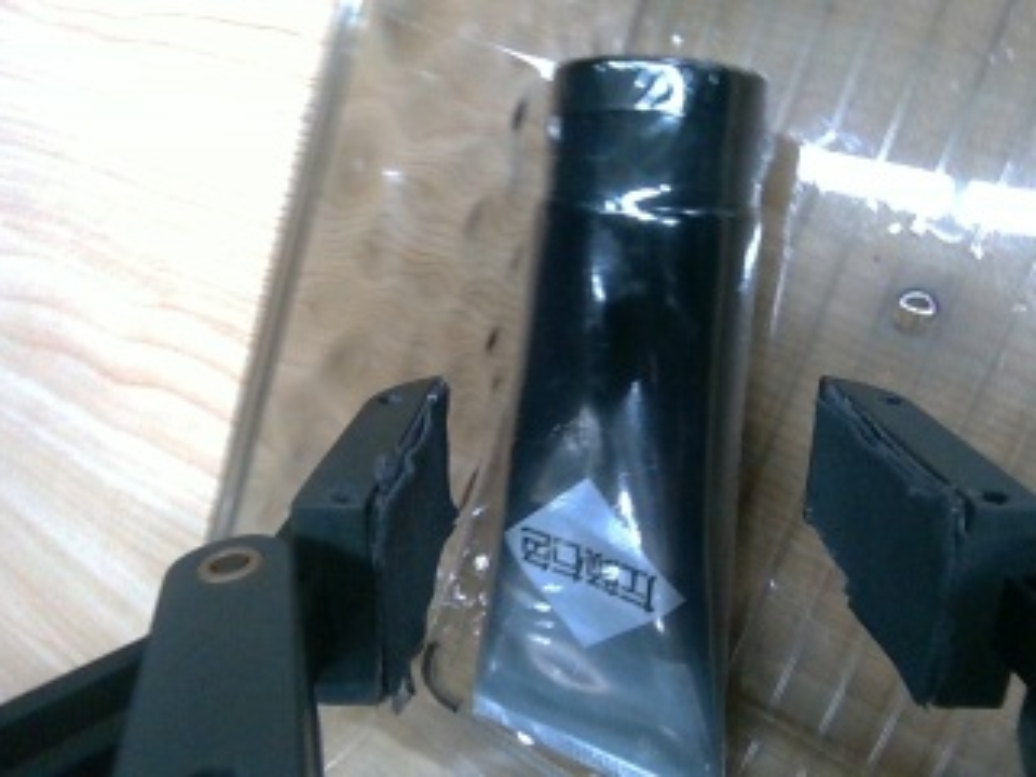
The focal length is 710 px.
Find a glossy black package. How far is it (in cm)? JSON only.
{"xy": [607, 639], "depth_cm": 12.2}
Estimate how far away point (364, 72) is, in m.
0.18
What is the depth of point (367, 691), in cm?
7.3
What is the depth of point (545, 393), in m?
0.12
